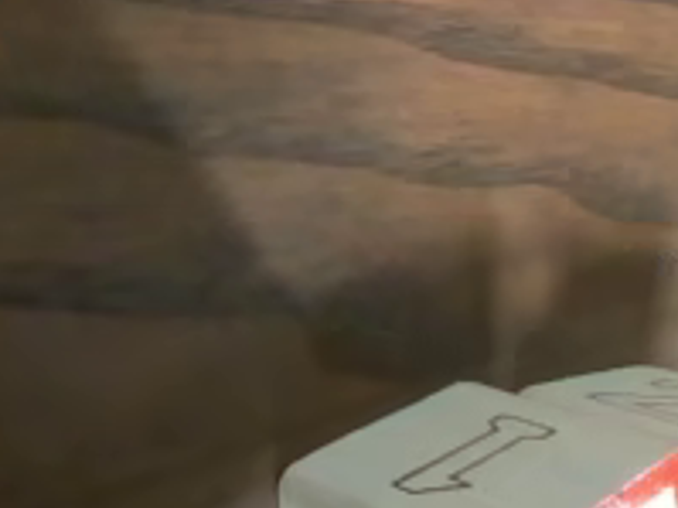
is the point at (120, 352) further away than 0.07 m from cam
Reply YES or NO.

YES.

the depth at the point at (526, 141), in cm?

13.1 cm.

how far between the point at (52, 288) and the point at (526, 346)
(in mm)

64 mm.

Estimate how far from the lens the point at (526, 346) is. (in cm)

13.7 cm.

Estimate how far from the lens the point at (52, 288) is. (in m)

0.094 m.

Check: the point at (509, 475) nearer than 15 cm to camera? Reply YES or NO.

YES.

